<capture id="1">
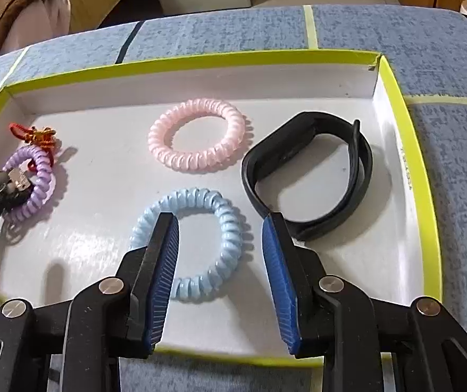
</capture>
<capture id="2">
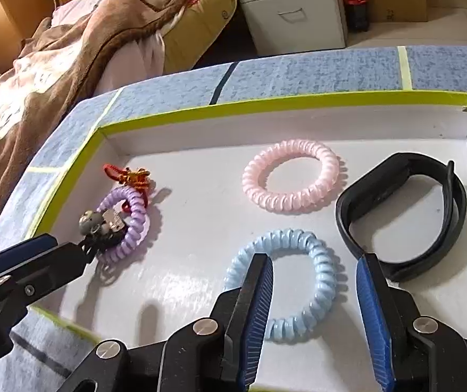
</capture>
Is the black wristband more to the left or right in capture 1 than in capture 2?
left
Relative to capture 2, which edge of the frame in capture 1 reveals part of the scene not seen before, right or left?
right
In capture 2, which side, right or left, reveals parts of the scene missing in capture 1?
left
